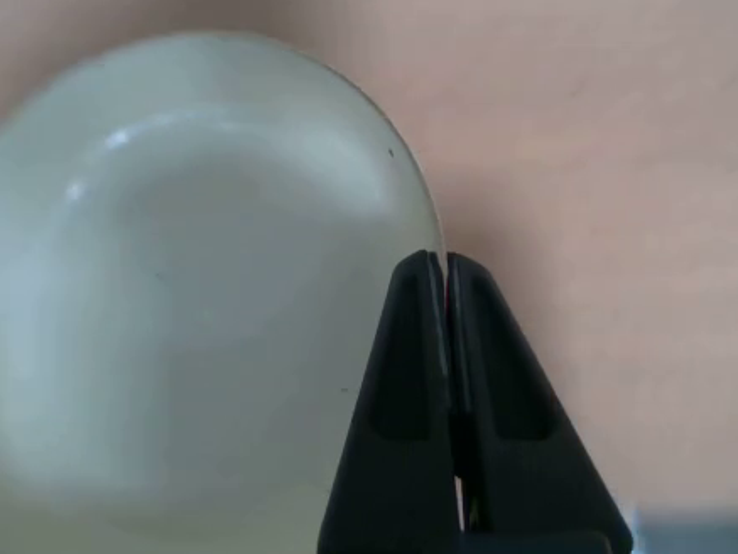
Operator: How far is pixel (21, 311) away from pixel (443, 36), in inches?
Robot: Around 6.2 in.
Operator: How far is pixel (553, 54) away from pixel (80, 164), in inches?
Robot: Around 5.9 in.
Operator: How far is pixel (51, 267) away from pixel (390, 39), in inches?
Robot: Around 5.0 in.
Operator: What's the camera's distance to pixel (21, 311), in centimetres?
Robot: Around 17.7 cm.
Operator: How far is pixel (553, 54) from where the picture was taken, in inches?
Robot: Around 6.6 in.
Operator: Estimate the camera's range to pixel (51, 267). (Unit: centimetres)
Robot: Around 17.8 cm.
